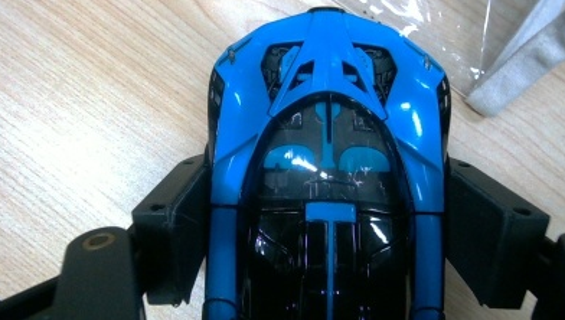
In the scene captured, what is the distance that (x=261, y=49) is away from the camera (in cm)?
7.9

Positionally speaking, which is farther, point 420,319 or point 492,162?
point 492,162

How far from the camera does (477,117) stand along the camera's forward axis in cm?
10.7

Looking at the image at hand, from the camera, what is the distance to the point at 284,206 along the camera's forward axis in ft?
0.220

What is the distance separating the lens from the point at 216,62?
0.255ft

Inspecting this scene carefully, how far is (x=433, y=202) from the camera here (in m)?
0.071

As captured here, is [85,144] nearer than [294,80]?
No

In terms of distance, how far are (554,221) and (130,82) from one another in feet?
0.503

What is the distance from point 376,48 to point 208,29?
64mm

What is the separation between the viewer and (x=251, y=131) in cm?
7.5

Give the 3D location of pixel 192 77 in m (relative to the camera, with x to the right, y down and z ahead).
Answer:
(-0.032, -0.030, 0.113)

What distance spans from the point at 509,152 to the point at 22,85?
17.4cm

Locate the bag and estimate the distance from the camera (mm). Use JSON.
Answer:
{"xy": [446, 23], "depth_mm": 111}

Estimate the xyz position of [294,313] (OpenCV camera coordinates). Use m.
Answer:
(0.002, 0.030, 0.061)

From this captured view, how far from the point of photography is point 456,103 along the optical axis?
0.108 metres

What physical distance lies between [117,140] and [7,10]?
0.066 metres

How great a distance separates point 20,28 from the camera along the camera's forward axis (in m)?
0.117

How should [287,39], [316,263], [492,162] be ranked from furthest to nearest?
[492,162] → [287,39] → [316,263]
